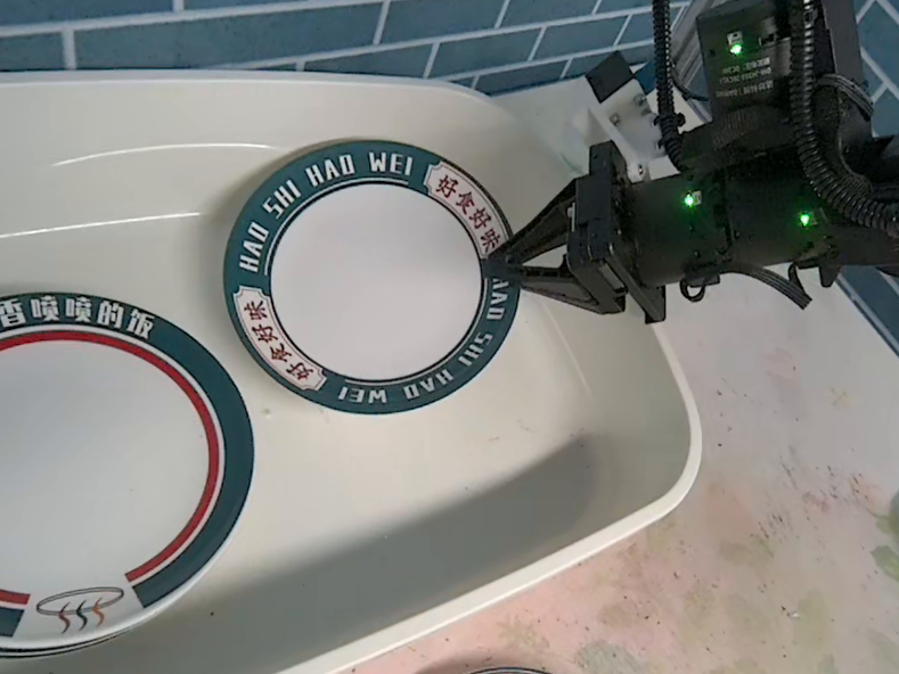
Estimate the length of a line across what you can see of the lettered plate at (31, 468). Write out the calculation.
True span ≈ 18.0 cm
Edges: (29, 292), (29, 652)
Span in the image = 652 − 292 = 360 px
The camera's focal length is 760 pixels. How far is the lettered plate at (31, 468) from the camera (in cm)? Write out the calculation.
Depth = focal length × true span ÷ span in the image = 760 × 18.0 ÷ 360 = 38.0 cm
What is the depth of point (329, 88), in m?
0.49
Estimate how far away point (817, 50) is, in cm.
34.7
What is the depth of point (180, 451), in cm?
40.8
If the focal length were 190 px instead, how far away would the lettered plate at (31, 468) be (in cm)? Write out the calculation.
Depth = focal length × true span ÷ span in the image = 190 × 18.0 ÷ 360 = 9.5 cm
